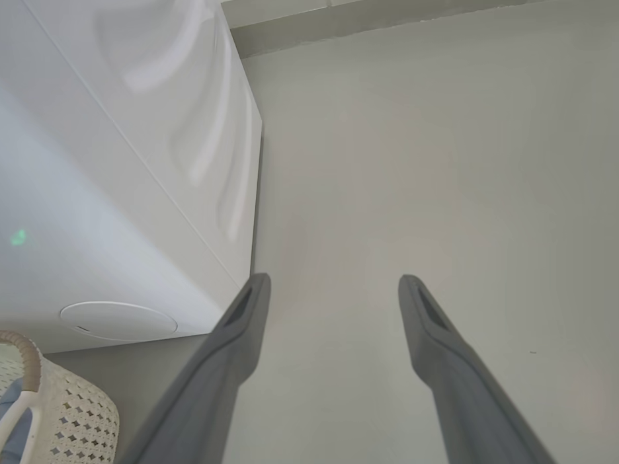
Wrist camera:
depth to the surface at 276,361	0.357 m.
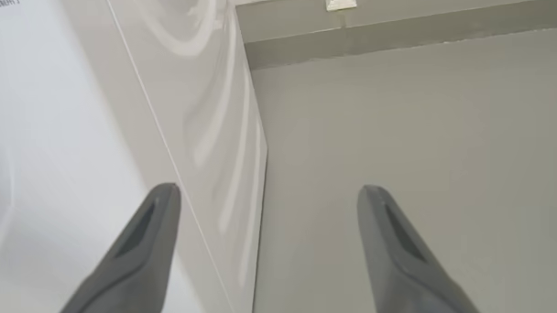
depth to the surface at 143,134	0.291 m.
